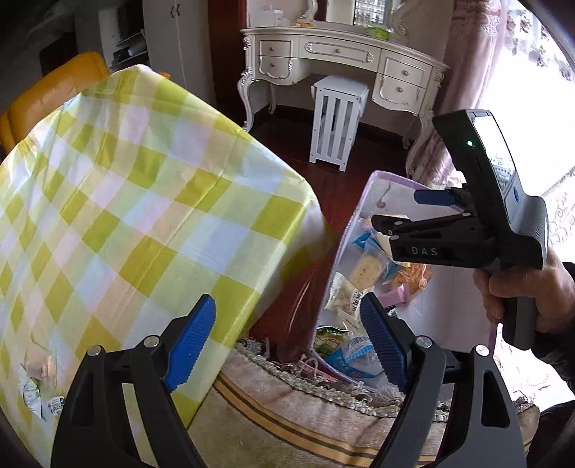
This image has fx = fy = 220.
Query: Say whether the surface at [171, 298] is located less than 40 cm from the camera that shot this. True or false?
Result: True.
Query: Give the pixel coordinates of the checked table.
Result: [143, 201]
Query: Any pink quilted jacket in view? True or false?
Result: False.
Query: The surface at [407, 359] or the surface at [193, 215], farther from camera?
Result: The surface at [193, 215].
